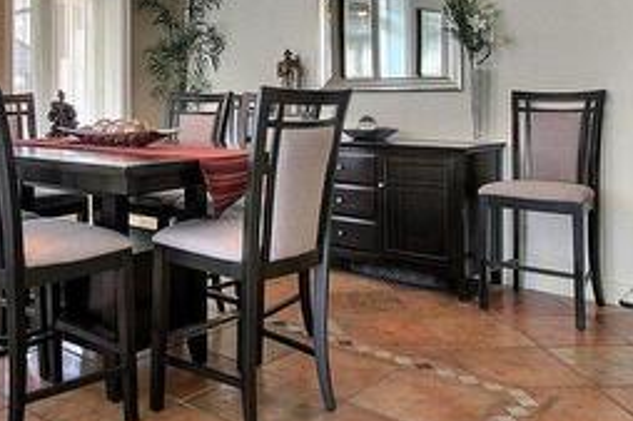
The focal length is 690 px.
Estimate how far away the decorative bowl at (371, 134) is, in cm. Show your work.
Edge pixels: (343, 131), (398, 131)
Physical size ≈ 34.8 cm
Size in pixels = 398 - 343 = 55 px
Depth = focal length · physical size / size in pixels = 690 · 34.8 / 55 = 436.6 cm
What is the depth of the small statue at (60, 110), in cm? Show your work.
Edge pixels: (58, 90), (65, 135)
Physical size ≈ 26.0 cm
Size in pixels = √((65 - 58)² + (135 - 90)²) = 46 px
Depth = focal length · physical size / size in pixels = 690 · 26.0 / 46 = 390.0 cm
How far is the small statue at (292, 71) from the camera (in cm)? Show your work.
Edge pixels: (289, 49), (289, 88)
Physical size ≈ 29.5 cm
Size in pixels = 88 - 49 = 39 px
Depth = focal length · physical size / size in pixels = 690 · 29.5 / 39 = 521.9 cm
